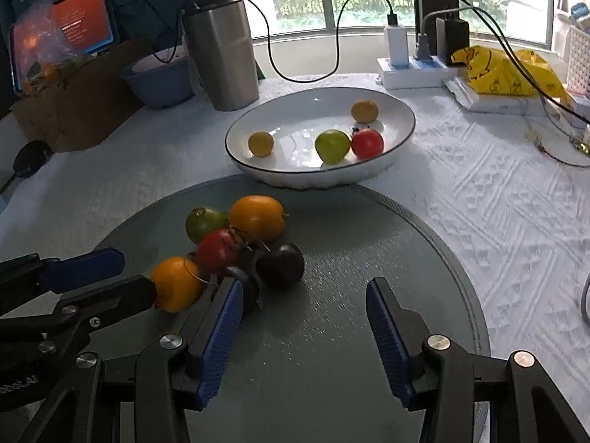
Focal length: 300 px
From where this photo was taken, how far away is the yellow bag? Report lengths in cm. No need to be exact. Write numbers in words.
Twenty-six centimetres.
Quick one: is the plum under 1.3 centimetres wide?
No.
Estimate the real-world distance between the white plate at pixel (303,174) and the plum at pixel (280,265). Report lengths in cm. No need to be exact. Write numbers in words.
Seven centimetres.
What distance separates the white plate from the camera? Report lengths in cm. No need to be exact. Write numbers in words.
Twenty-one centimetres.
